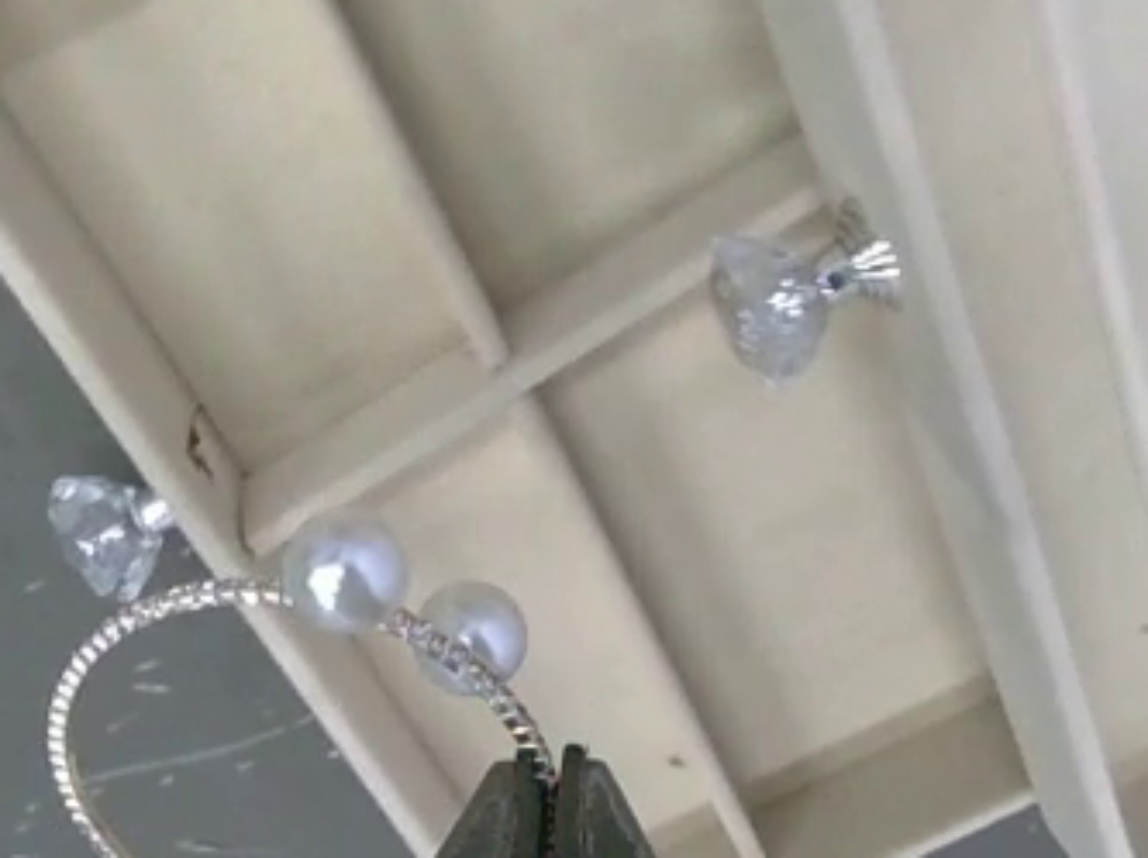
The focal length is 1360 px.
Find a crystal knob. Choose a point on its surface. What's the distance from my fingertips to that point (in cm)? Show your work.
Where the fingertips would meet: pixel (551, 791), depth ~ 14.9 cm
Crystal knob: pixel (773, 294), depth ~ 15.4 cm
Ahead = object depth - fingertip depth = 15.4 - 14.9 = 0.5 cm
Right of the fingertips ~ 2.5 cm
Down from the fingertips ~ -5.6 cm
Distance = sqrt(ahead**2 + right**2 + down**2) = sqrt(0.5**2 + 2.5**2 + (-5.6)**2) = 6.2 cm
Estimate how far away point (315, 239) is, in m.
0.189
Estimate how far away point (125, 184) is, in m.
0.181
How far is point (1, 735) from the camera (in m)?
0.218
